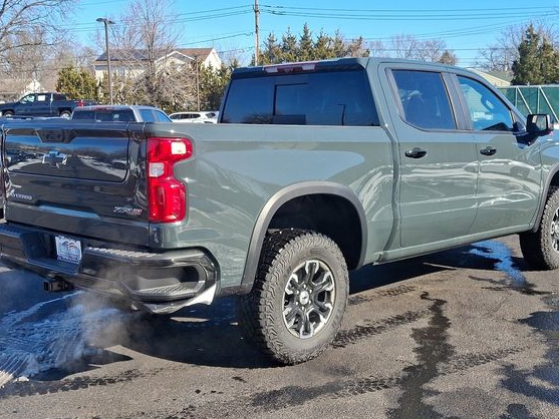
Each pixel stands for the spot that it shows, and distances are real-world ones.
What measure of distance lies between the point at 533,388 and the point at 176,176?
2.47 meters

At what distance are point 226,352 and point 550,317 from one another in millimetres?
2669

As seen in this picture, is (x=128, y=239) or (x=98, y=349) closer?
(x=128, y=239)

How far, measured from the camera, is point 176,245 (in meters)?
3.38

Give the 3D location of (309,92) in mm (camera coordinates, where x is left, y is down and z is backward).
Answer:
(-248, -964, -5069)

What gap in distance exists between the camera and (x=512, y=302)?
5425mm

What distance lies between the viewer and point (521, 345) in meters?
4.40

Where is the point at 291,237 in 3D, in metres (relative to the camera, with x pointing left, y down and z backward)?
(-0.08, 0.18, -4.01)

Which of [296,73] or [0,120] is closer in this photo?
[296,73]

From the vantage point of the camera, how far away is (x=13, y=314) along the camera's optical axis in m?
5.20

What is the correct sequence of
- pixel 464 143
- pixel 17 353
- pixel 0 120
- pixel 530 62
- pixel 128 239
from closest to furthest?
1. pixel 128 239
2. pixel 17 353
3. pixel 464 143
4. pixel 0 120
5. pixel 530 62

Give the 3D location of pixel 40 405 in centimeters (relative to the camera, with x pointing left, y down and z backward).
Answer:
(137, 113, -360)

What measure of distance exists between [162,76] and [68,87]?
7.07 meters

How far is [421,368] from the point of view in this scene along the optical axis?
13.2 ft

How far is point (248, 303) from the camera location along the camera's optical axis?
3871 mm

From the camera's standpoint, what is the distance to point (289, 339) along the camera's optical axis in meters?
3.99

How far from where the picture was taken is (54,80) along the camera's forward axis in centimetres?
7610

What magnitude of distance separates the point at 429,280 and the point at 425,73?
217 cm

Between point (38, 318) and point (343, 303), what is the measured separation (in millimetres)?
2538

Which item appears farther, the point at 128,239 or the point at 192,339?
the point at 192,339

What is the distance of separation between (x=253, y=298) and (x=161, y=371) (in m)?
0.82

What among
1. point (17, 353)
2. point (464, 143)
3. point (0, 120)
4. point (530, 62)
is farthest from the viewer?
point (530, 62)

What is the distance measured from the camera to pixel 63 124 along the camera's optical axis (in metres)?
3.84
